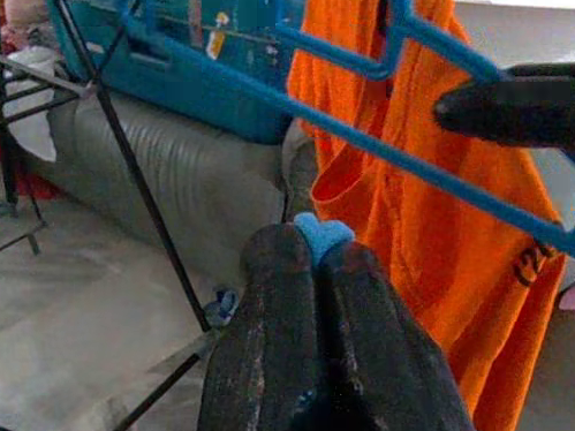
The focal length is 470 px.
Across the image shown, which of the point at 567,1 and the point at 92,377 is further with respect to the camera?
the point at 92,377

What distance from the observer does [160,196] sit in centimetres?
81.2

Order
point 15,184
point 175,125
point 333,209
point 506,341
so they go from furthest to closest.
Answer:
point 15,184 → point 175,125 → point 333,209 → point 506,341

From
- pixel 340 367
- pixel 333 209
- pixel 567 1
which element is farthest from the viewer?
pixel 567 1

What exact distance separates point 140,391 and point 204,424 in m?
0.851

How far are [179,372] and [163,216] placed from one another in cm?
28.7

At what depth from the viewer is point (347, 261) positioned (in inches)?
3.27

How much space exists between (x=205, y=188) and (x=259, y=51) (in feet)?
0.765

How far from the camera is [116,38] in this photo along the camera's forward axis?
2.471ft

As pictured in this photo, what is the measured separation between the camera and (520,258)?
0.246 metres

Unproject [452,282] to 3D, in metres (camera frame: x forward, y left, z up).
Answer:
(0.298, -0.104, -0.043)

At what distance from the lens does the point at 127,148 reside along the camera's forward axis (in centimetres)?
73.6

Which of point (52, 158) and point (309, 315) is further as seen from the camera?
point (52, 158)

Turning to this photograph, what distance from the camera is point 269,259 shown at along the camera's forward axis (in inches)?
3.14

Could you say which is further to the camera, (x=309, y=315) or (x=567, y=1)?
(x=567, y=1)

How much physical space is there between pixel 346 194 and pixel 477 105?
7.76 inches

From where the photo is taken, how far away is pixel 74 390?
0.820 meters

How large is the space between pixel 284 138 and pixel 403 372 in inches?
26.75

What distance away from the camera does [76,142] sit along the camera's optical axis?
839 millimetres

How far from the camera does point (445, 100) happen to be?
194mm

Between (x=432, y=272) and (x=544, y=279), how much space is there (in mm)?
74

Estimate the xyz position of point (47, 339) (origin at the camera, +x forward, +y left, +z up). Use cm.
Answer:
(89.6, 46.8, -24.2)

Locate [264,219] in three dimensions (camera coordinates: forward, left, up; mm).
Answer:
(713, 36, -7)
